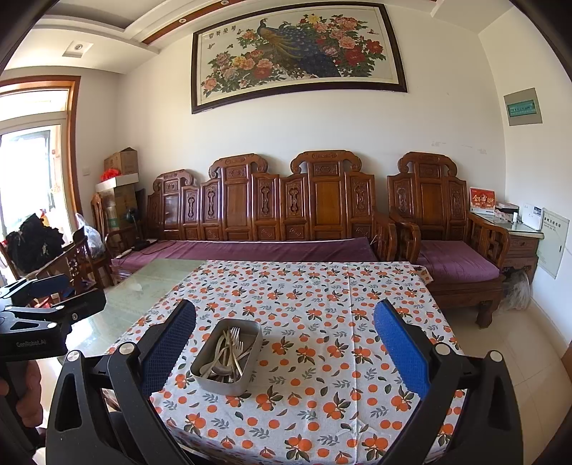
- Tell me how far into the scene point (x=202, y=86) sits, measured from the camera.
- 1.51 metres.
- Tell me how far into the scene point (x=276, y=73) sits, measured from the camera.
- 1.38 metres.
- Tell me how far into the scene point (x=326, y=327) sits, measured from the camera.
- 0.58 metres.
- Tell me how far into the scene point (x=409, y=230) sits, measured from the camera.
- 1.05 metres.
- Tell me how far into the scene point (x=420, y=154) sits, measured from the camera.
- 1.32 metres.
